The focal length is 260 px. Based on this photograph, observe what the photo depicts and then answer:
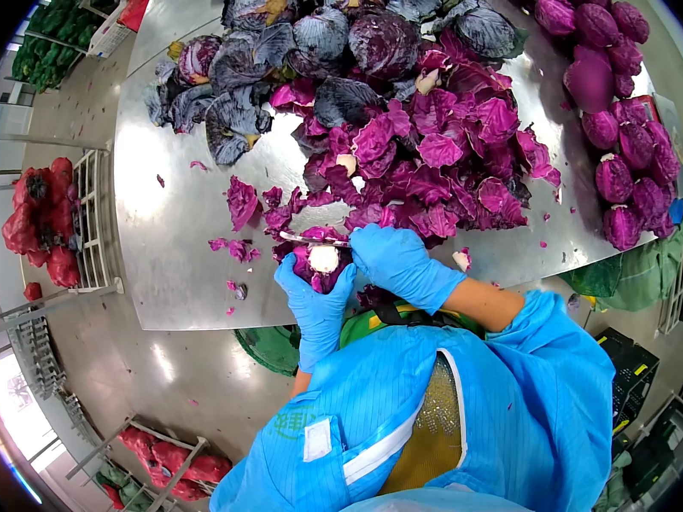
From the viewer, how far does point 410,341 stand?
0.259 metres

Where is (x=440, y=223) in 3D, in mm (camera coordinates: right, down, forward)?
(154, -50, 389)

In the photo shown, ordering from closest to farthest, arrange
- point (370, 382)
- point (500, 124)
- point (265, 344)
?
point (370, 382) → point (500, 124) → point (265, 344)

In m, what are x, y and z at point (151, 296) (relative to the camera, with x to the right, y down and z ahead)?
(-0.467, 0.102, 0.513)

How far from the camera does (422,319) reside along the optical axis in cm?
35.7

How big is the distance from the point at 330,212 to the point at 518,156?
33.2cm

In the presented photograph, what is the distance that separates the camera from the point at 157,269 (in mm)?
494

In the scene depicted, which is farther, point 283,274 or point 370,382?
point 283,274

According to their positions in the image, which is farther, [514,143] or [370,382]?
[514,143]

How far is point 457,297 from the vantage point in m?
0.294

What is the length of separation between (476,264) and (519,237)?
0.100 m

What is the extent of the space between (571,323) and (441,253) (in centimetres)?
24.7

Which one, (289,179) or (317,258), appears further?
(289,179)

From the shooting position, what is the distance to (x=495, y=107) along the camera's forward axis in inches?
12.75

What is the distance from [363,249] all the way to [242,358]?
4.670 feet

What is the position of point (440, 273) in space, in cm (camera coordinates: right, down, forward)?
(12.2, 2.2, 30.6)

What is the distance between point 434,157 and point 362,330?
0.285 meters

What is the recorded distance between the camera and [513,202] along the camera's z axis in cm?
36.1

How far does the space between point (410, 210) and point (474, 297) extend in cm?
16.8

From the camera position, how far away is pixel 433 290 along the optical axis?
304 millimetres

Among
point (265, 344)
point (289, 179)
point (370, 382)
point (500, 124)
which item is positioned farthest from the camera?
point (265, 344)

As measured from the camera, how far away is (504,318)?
283 mm

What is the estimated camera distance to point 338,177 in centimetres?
40.5
